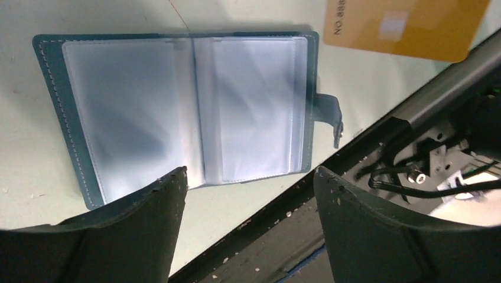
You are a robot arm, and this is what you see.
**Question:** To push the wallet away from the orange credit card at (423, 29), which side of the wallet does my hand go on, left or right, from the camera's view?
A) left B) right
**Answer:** B)

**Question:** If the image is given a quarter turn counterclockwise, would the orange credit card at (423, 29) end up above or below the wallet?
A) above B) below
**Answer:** A)

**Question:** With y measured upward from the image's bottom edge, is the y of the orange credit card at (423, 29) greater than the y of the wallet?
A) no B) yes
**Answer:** B)

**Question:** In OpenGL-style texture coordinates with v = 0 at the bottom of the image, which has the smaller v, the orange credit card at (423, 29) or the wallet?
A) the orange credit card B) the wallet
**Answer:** B)

